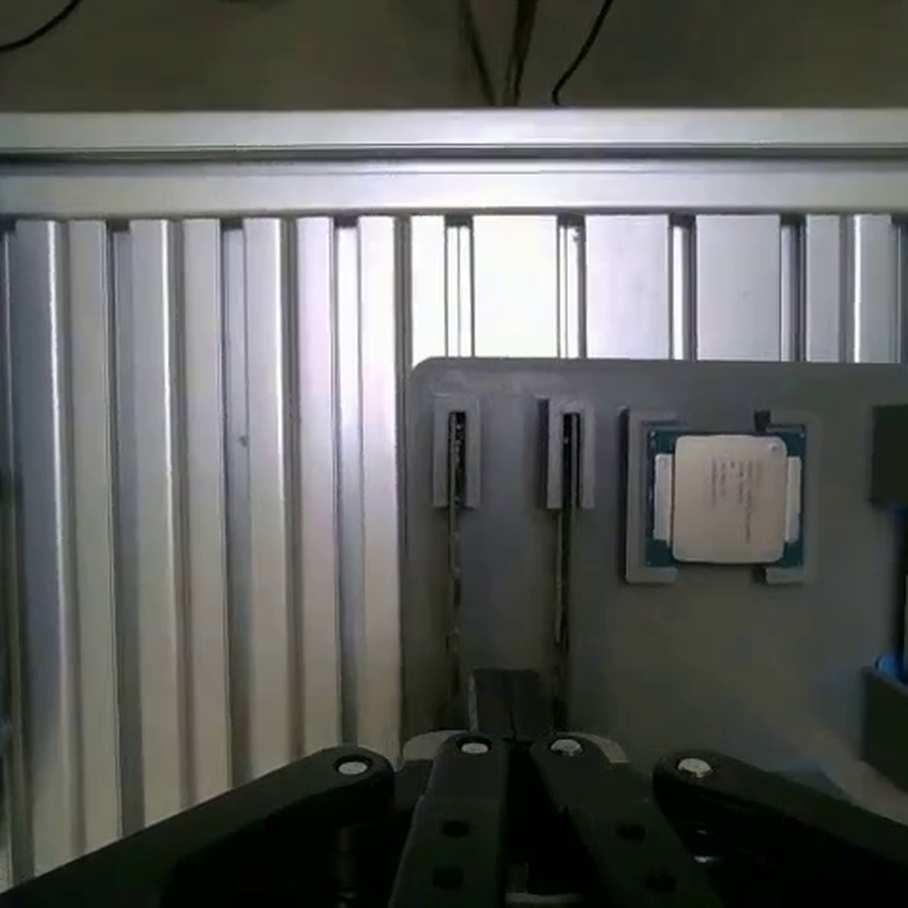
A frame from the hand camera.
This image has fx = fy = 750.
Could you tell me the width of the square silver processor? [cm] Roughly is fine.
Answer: 5 cm
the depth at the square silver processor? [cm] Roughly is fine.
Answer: 24 cm
